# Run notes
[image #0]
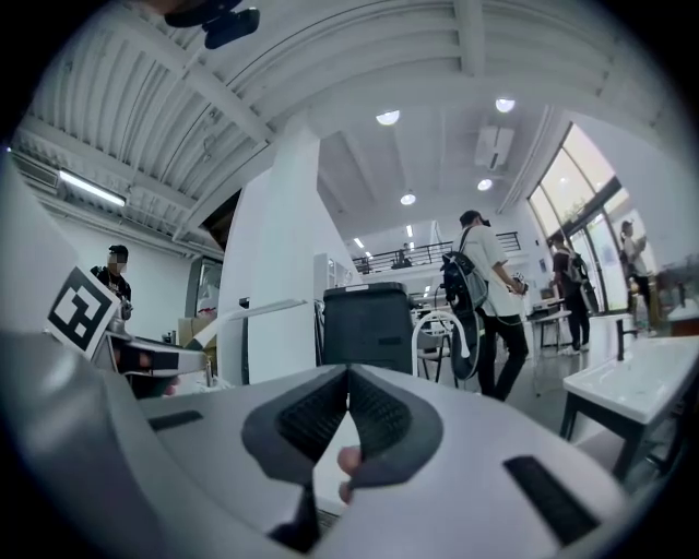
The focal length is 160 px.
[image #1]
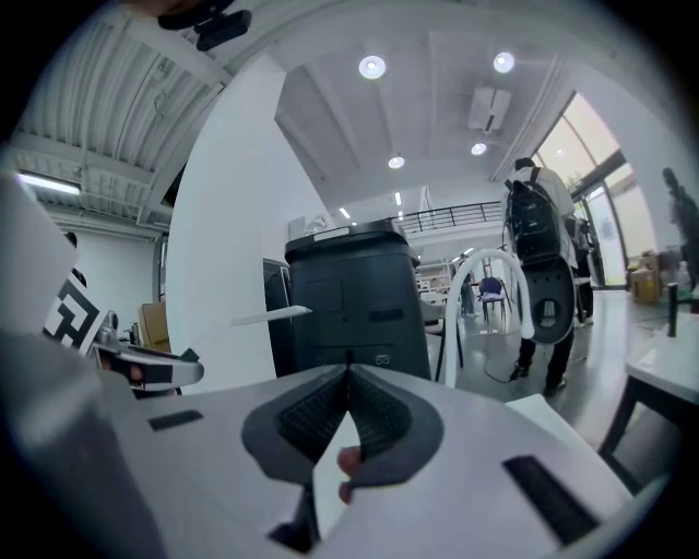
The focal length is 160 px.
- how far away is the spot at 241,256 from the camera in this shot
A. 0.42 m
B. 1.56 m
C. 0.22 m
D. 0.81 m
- A. 0.42 m
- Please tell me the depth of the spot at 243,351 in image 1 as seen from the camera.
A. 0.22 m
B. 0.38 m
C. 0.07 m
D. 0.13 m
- B. 0.38 m
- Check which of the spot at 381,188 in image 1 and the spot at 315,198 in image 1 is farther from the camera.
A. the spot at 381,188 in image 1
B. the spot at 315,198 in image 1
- A. the spot at 381,188 in image 1
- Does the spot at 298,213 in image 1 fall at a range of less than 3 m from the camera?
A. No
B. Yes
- B. Yes
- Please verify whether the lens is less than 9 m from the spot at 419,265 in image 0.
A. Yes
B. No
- A. Yes
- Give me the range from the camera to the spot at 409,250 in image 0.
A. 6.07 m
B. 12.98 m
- A. 6.07 m
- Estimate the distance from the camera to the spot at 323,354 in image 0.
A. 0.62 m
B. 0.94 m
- B. 0.94 m
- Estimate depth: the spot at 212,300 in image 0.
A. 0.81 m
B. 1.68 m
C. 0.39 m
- B. 1.68 m
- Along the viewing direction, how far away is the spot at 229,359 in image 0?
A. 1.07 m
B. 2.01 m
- A. 1.07 m
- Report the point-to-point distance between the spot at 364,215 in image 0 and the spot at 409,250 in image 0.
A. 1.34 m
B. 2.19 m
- B. 2.19 m
